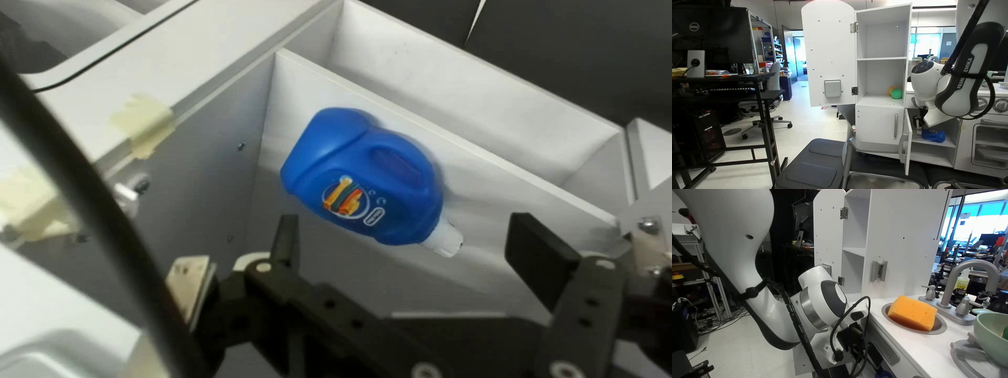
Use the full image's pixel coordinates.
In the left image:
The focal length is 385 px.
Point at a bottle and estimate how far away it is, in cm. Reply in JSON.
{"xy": [367, 179], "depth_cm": 22.8}
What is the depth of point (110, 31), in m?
0.259
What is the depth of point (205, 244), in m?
0.309
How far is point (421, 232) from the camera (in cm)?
24.6
